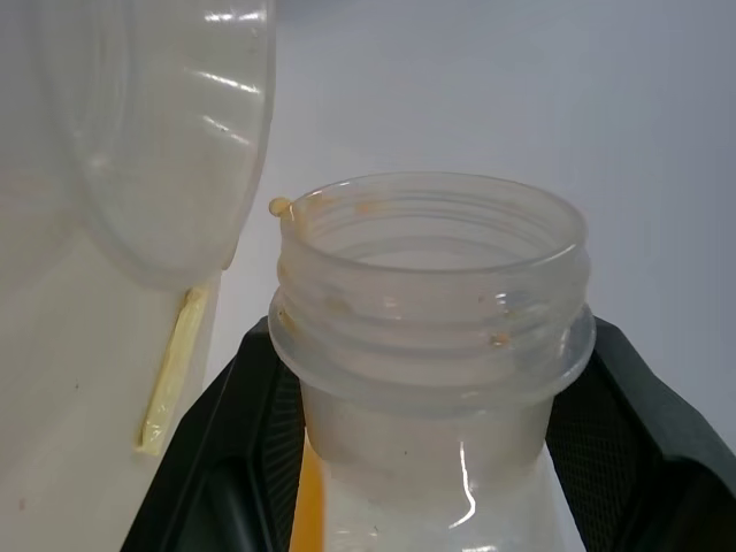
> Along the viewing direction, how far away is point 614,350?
2.8 inches
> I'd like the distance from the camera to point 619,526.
2.6 inches
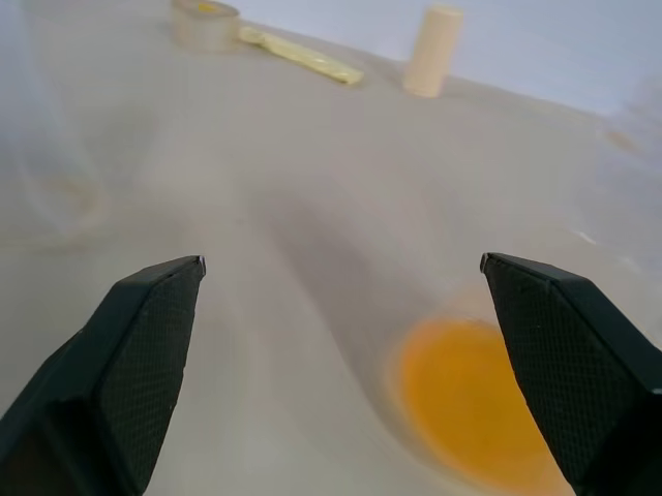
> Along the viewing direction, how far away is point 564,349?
2.8 inches
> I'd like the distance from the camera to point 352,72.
22.4 inches
